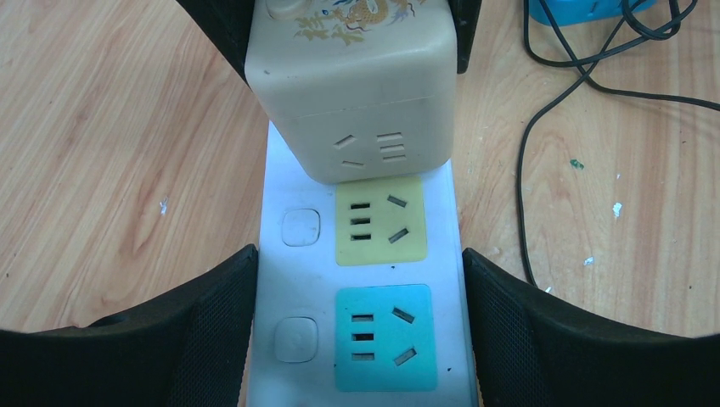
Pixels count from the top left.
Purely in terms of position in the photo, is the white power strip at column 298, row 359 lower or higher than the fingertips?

In the photo, the white power strip at column 298, row 359 appears lower than the fingertips.

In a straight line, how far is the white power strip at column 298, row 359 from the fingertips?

Close to 4.8 cm.

